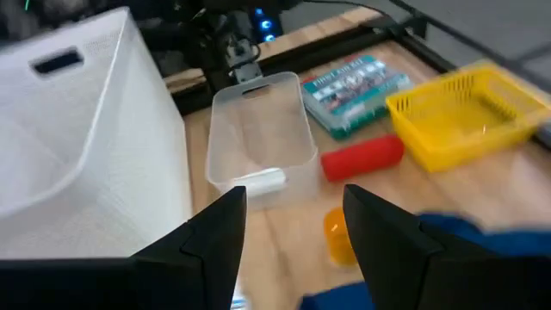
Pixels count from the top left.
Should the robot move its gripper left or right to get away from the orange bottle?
left
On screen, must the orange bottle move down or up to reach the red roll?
up
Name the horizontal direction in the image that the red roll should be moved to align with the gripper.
left
